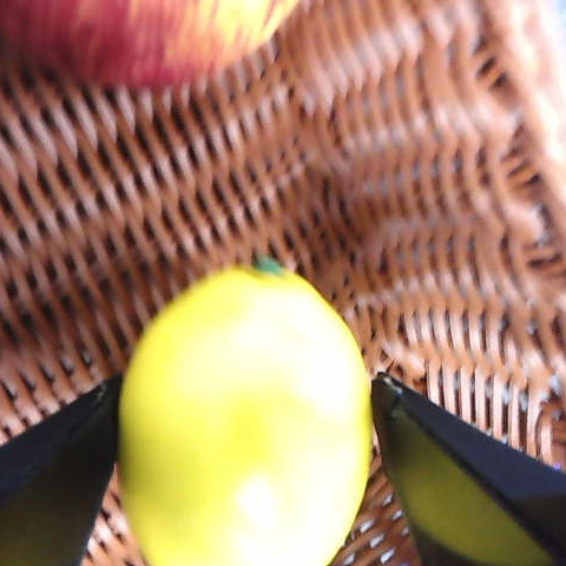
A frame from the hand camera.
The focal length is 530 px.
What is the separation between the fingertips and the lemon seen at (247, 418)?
0.027 m.
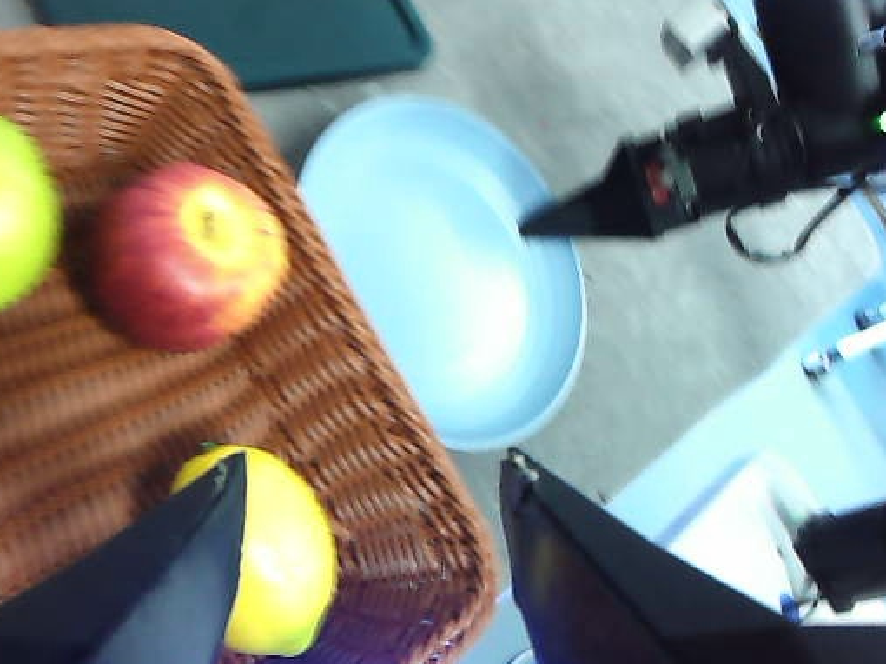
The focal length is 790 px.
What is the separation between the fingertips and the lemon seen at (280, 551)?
0.161 m.
